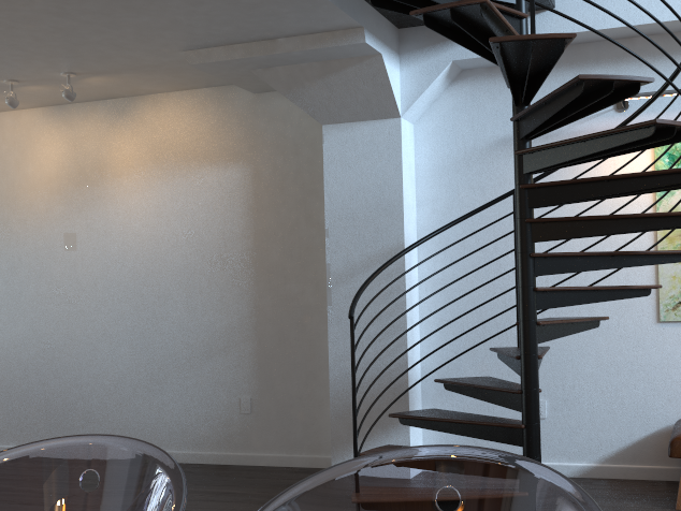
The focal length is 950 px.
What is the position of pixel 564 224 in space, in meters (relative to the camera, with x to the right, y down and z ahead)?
(1.21, -0.17, 5.13)

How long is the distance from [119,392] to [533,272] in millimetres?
4075

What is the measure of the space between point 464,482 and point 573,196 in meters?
3.81

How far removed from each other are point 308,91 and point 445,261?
155 cm

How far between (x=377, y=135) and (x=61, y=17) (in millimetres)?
2253

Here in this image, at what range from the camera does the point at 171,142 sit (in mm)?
7769

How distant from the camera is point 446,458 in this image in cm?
143

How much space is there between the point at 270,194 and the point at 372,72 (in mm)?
1413

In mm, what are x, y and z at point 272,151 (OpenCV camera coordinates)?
(-527, -802, 7434)

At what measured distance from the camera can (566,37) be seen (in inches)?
168

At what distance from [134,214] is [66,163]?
82 centimetres

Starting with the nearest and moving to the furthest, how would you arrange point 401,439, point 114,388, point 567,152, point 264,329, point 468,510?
point 468,510 → point 567,152 → point 401,439 → point 264,329 → point 114,388

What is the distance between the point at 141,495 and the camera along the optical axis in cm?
160

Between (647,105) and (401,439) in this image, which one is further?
(401,439)

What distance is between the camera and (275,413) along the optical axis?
734 cm

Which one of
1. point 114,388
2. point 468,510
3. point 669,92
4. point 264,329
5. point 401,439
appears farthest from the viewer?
point 114,388

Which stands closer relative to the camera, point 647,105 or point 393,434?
point 647,105

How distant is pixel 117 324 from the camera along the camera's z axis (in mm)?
7894

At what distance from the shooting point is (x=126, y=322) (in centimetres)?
786

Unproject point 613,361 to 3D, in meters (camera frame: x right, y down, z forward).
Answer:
(1.86, 0.72, 6.42)

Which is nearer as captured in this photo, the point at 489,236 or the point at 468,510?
the point at 468,510

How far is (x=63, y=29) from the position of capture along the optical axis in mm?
6011

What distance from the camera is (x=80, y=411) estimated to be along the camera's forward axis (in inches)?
315
